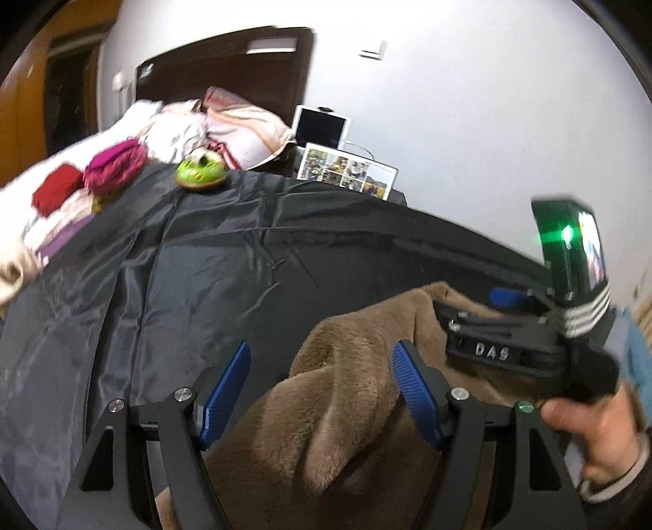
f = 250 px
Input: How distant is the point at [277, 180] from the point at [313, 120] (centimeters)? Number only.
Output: 58.5
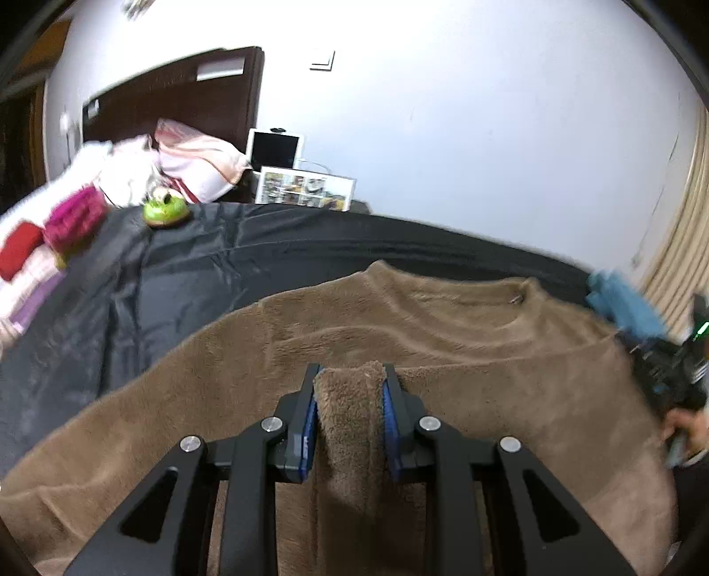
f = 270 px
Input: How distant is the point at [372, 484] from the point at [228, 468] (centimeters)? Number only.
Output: 5.6
